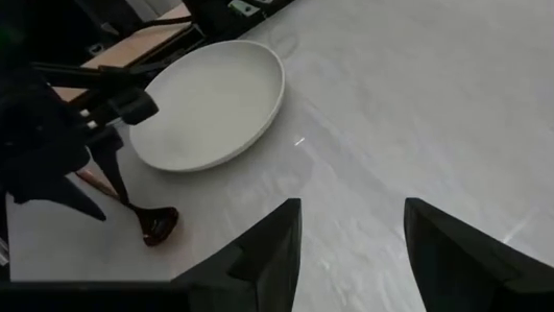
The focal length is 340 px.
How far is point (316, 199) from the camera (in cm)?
31.5
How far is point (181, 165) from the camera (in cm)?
36.1
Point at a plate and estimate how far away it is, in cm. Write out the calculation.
Pixel: (215, 92)
Edge pixels: (136, 152), (280, 61)
Size in pixels = √((280 - 136)² + (152 - 61)²) = 170 px
True size ≈ 19.1 cm
Distance = focal length · true size / size in pixels = 340 · 19.1 / 170 = 38.2 cm
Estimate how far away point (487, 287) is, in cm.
6.1
